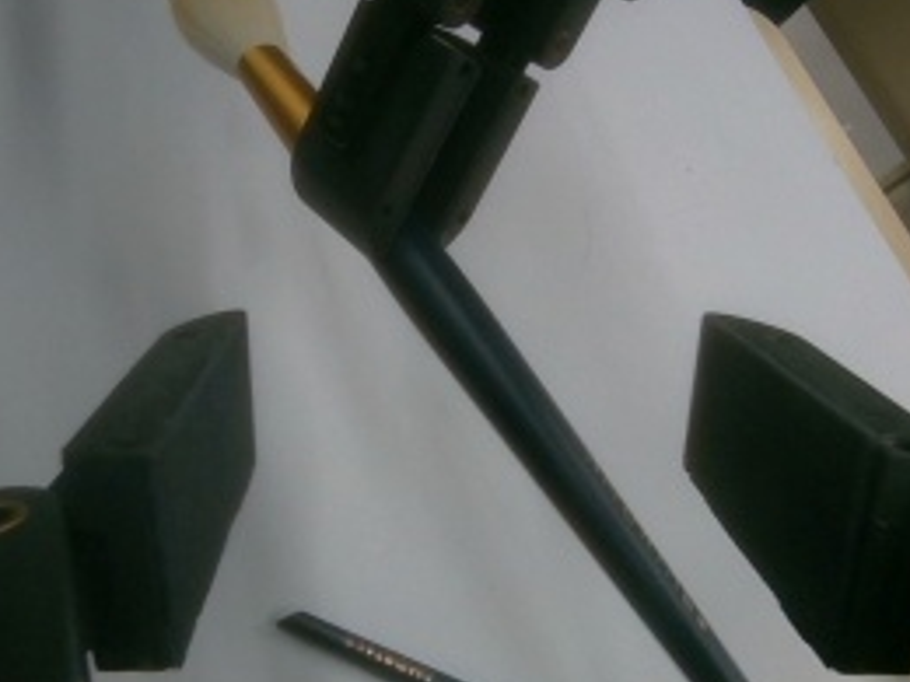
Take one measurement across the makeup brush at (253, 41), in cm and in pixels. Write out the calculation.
Actual size: about 1.6 cm
Edge pixels: (225, 69), (278, 18)
Size in pixels = sqrt((278 - 225)^2 + (69 - 18)^2) = 74 px
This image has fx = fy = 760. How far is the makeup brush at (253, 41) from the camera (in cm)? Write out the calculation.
Distance from the camera = focal length * actual size / size in pixels = 760 * 1.6 / 74 = 16.4 cm
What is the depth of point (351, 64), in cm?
12.9
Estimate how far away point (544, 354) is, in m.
0.258
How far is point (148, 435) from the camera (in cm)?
7.0
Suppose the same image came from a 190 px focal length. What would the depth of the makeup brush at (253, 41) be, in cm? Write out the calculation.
Distance from the camera = focal length * actual size / size in pixels = 190 * 1.6 / 74 = 4.1 cm
